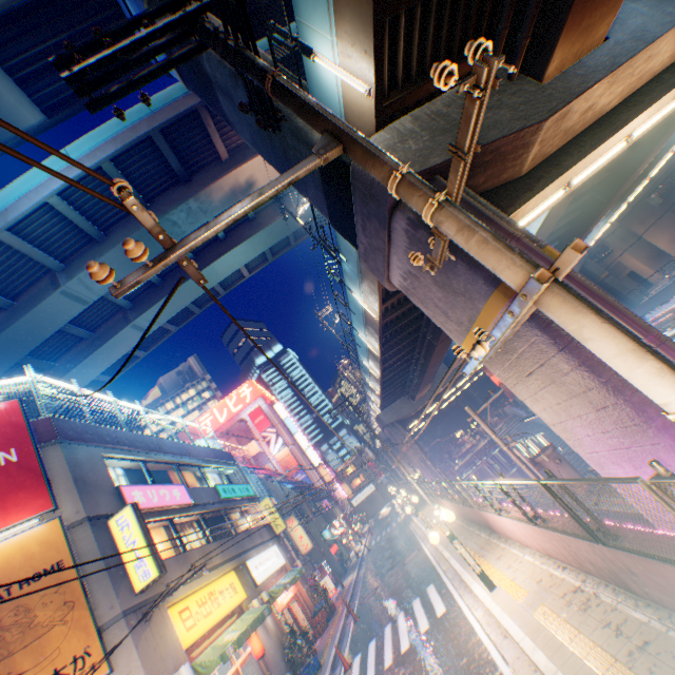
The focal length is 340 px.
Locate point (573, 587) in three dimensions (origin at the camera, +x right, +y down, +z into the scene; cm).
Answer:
(480, 510, 687)

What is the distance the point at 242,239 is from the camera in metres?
25.9

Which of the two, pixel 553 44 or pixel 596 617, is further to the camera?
pixel 553 44

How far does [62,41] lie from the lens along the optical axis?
1490 cm

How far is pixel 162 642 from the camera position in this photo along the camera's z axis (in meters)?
9.96

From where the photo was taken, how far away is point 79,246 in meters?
20.0

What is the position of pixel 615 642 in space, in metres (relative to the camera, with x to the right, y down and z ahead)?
(4.23, 4.65, 5.14)

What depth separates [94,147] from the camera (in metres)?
18.1

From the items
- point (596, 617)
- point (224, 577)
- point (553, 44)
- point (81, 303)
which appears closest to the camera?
point (596, 617)

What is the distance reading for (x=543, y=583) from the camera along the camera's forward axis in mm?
7715

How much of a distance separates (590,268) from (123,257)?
158ft

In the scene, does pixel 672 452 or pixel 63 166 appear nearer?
pixel 672 452

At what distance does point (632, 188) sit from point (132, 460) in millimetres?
39168

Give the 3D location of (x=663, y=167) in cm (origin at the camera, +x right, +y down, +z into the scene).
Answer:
(3660, -1910, 3784)

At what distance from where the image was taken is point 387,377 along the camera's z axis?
26.3 meters

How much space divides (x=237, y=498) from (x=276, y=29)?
2299 centimetres

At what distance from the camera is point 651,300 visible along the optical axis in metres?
26.7

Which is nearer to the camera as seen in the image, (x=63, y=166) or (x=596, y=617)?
(x=596, y=617)

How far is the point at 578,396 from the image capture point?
6250 millimetres

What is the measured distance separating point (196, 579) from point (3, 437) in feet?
27.7

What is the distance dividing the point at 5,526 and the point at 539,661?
1330cm

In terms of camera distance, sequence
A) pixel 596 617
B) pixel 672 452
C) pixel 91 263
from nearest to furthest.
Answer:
pixel 91 263, pixel 672 452, pixel 596 617

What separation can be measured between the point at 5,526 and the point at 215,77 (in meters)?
15.1
